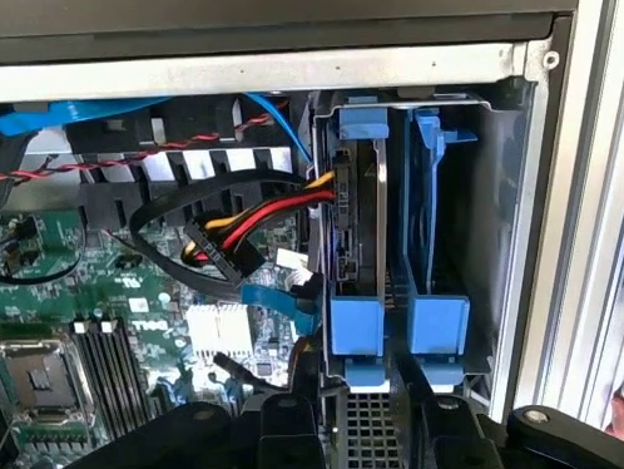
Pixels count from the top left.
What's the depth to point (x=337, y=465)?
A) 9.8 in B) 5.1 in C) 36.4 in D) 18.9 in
A
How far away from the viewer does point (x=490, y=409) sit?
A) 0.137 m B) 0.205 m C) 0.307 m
B
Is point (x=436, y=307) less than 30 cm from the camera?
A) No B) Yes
B
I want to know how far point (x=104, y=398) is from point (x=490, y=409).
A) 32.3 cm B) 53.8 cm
A
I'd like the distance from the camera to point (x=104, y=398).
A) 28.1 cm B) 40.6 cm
B
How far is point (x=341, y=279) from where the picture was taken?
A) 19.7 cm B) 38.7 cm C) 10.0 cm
A
